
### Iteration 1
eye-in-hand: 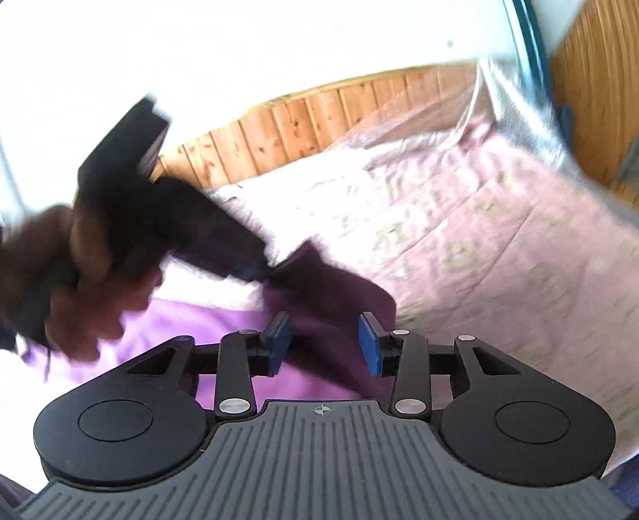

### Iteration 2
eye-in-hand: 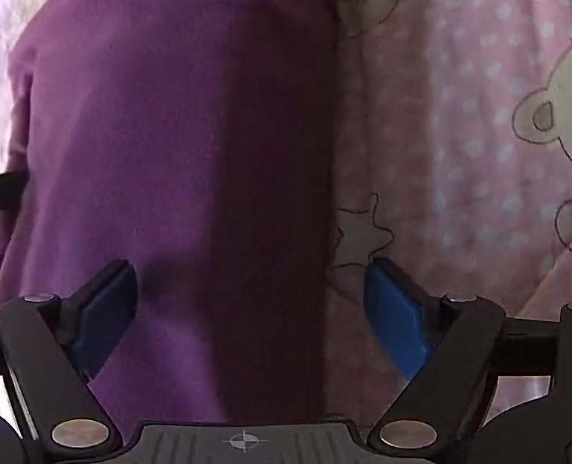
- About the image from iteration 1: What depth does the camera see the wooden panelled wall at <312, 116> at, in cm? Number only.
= 66.0
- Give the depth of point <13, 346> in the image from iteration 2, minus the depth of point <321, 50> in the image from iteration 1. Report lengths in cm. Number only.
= -49.4
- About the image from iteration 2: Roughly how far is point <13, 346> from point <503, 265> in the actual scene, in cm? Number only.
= 11.5
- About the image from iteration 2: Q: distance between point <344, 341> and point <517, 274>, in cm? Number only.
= 5.0
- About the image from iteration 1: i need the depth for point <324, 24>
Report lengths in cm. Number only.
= 53.4
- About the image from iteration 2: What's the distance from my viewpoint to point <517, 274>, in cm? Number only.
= 13.2
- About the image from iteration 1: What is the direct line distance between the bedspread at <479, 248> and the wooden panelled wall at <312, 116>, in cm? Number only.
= 50.2
